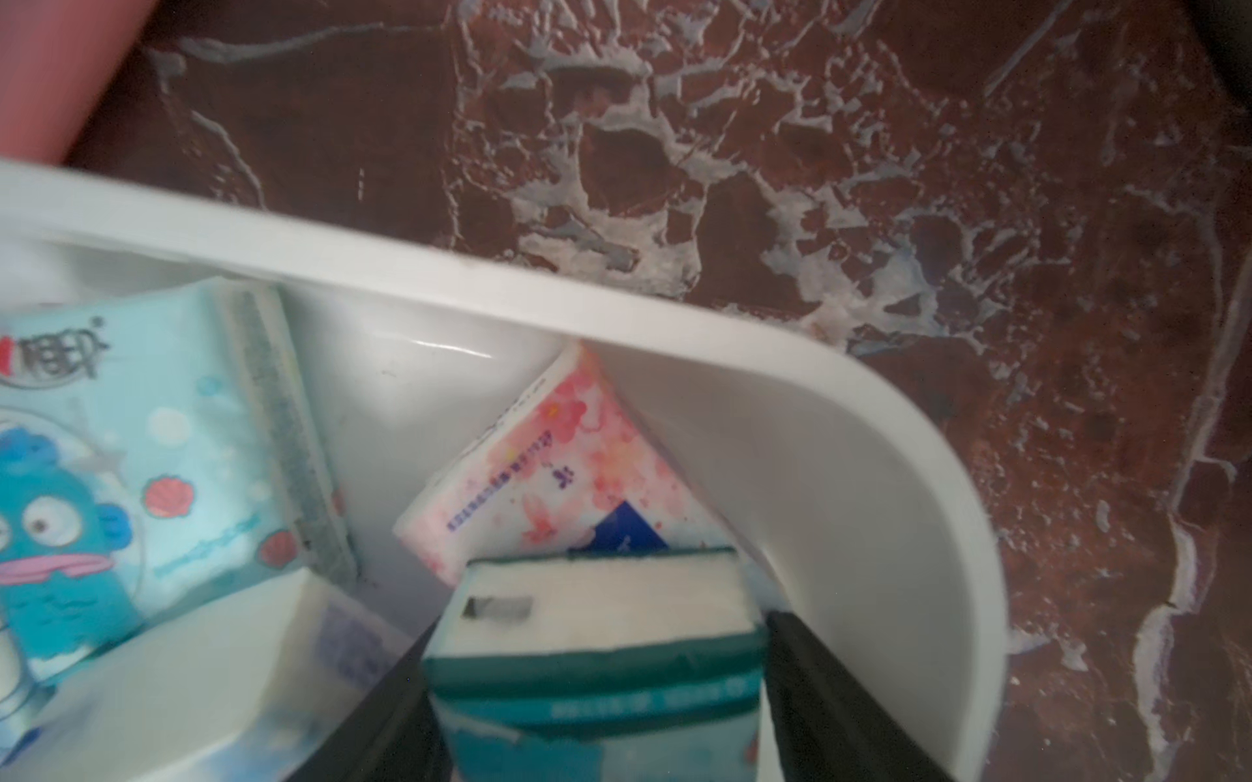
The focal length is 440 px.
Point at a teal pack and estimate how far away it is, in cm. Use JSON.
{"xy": [588, 705], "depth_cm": 6.3}
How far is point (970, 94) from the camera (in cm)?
11.6
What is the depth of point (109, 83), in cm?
9.9
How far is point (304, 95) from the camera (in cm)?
10.4
